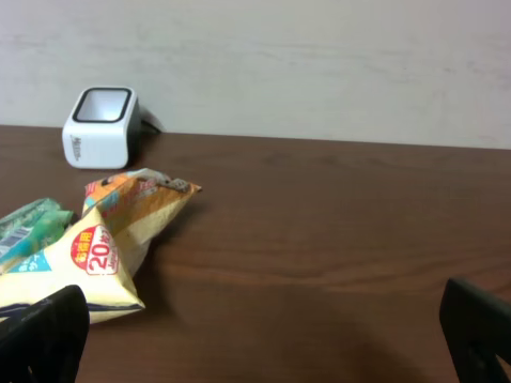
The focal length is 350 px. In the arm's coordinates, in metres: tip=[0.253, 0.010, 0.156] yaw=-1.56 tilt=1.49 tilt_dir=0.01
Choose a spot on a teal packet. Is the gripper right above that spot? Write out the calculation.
Teal packet: at (27, 240)
Spot straight below the gripper: below the picture
Error right in the picture: about -0.192 m
Error up in the picture: about 0.161 m
Picture right, in the arm's axes = (cos(yaw), sin(yaw)) = (cos(-1.56), sin(-1.56)) = (0.011, -1.000)
Picture up, in the arm's axes = (-sin(yaw), cos(yaw)) = (1.000, 0.011)
Move = error right * picture right + error up * picture up = -0.192 * (0.011, -1.000) + 0.161 * (1.000, 0.011) = (0.159, 0.194) m
New position = tip + move = (0.253, 0.010) + (0.159, 0.194) = (0.412, 0.204) m
Distance to move = sqrt(0.159^2 + 0.194^2) = 0.251 m
Lined up (within 0.02 m)? 0.251 >= 0.02, so no
